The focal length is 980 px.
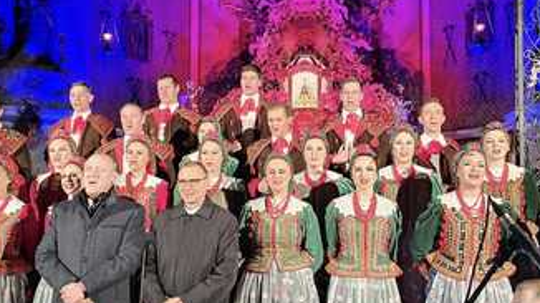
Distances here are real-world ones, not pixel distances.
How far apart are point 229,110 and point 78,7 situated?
719 cm

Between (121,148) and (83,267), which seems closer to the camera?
(83,267)

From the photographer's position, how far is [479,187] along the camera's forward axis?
20.3 feet

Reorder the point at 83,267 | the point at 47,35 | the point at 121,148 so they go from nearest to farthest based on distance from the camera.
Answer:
the point at 83,267 → the point at 121,148 → the point at 47,35

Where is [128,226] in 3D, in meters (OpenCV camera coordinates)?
(-0.79, 0.42, 5.48)

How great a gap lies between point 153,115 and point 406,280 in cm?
275

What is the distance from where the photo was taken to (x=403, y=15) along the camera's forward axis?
16108 millimetres

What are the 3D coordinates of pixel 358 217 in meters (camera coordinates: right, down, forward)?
(0.55, 0.41, 6.10)

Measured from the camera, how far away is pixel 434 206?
6161 mm

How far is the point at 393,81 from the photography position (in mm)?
15631

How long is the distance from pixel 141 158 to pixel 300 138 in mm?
1495

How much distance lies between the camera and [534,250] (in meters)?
3.45

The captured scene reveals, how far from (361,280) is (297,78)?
8047 mm

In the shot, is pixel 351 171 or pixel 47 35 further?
pixel 47 35

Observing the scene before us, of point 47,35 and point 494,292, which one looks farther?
point 47,35

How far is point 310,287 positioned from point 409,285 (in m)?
1.15

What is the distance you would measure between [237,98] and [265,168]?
7.41ft

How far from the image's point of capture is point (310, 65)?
14.1 meters

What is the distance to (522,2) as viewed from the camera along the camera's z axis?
706cm

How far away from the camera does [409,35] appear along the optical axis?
1599 cm

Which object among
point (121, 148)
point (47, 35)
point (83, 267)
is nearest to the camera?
point (83, 267)

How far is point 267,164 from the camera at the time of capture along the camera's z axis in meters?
6.27

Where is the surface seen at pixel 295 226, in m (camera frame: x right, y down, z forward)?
(0.16, 0.47, 6.13)
